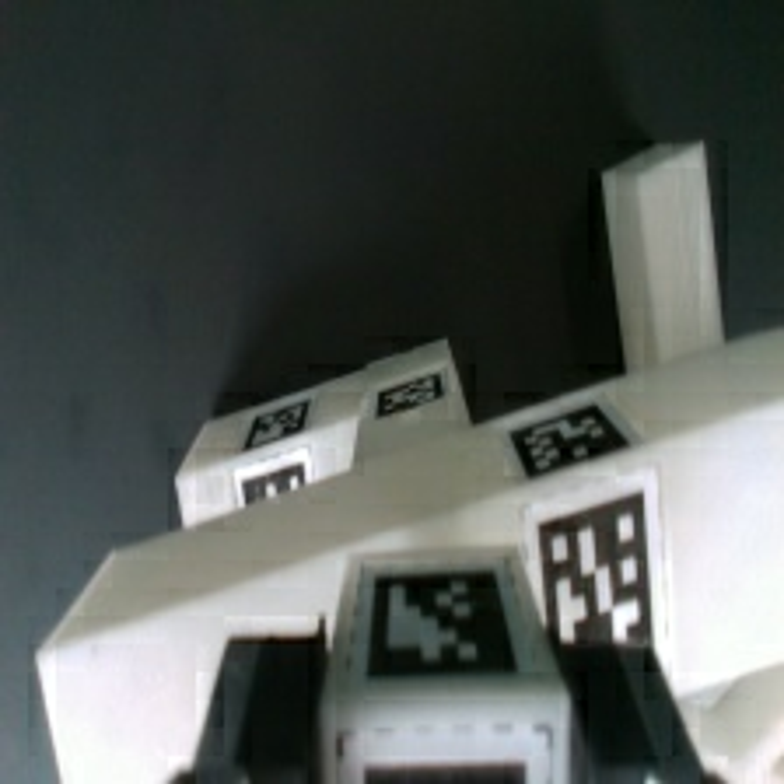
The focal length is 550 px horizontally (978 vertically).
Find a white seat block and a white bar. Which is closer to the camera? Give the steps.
White seat block: at (246, 579), depth ≈ 10.1 cm
White bar: at (656, 246), depth ≈ 15.9 cm
Depths: 10.1 < 15.9
Closer: white seat block
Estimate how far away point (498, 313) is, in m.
0.193
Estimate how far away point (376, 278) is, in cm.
19.2
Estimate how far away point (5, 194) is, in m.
0.190
